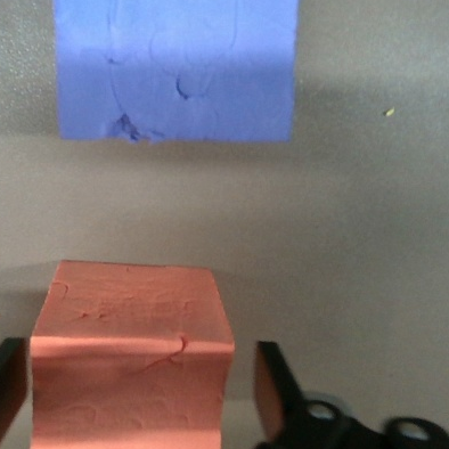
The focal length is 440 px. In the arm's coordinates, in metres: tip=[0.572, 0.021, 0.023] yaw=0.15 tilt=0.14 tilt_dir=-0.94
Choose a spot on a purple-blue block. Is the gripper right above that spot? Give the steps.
Purple-blue block: pixel (177, 16)
Spot straight below the gripper: (141, 371)
Error right in the picture ~ 0.013 m
Error up in the picture ~ 0.117 m
Picture right, in the arm's axes = (cos(yaw), sin(yaw)) = (cos(0.15), sin(0.15)) = (0.989, 0.149)
Picture up, in the arm's axes = (-sin(yaw), cos(yaw)) = (-0.149, 0.989)
Move = error right * picture right + error up * picture up = 0.013 * (0.989, 0.149) + 0.117 * (-0.149, 0.989) = (-0.005, 0.118) m
New position = tip + move = (0.572, 0.021) + (-0.005, 0.118) = (0.567, 0.139) m
Distance to move = sqrt((-0.005)**2 + 0.118**2) = 0.118 m
Lined up (within 0.02 m)? 0.118 >= 0.02, so no
